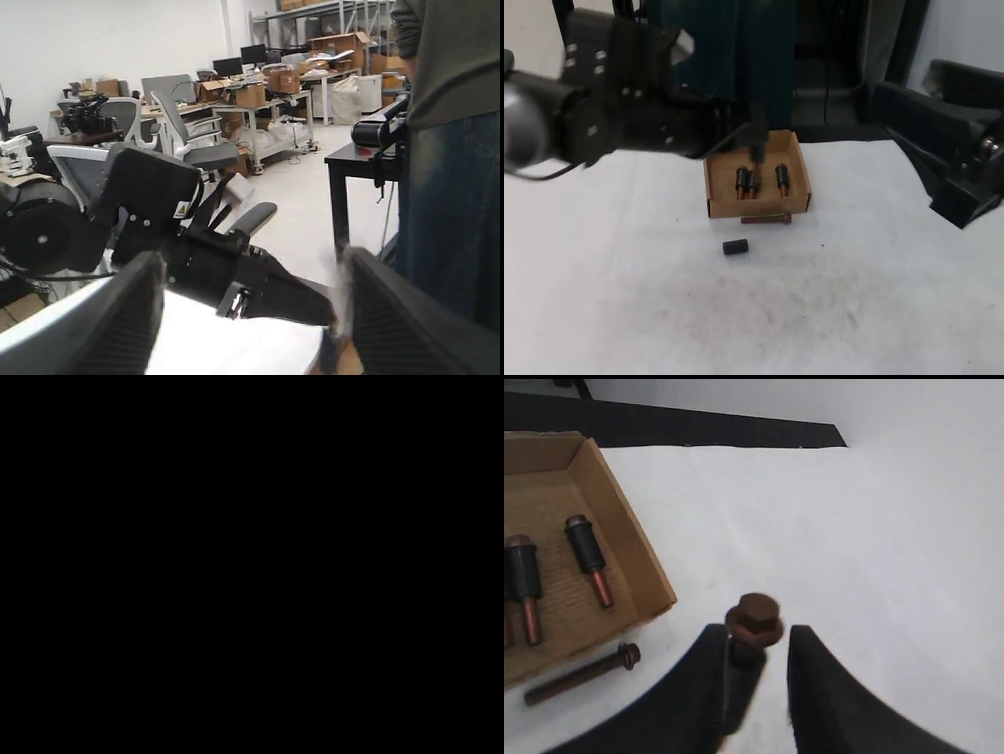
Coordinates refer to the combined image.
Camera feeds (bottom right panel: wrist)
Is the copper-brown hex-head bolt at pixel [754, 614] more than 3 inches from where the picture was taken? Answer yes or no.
Yes.
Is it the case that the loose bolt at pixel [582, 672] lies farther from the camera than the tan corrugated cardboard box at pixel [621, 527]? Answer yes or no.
No.
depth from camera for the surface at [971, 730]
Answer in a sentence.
It's 20.4 inches away.
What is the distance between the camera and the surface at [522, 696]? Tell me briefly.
9.4 inches from the camera.
